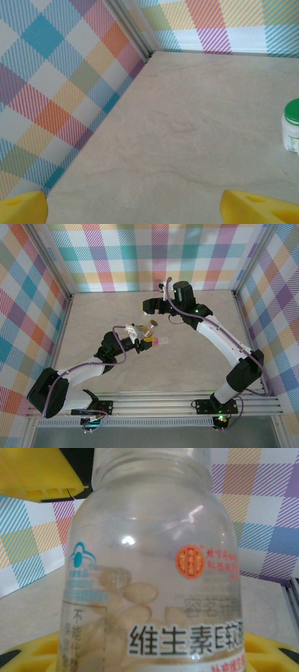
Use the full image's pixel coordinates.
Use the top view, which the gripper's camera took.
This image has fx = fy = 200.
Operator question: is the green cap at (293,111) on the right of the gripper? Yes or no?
Yes.
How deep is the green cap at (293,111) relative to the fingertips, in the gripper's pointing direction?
199 mm.
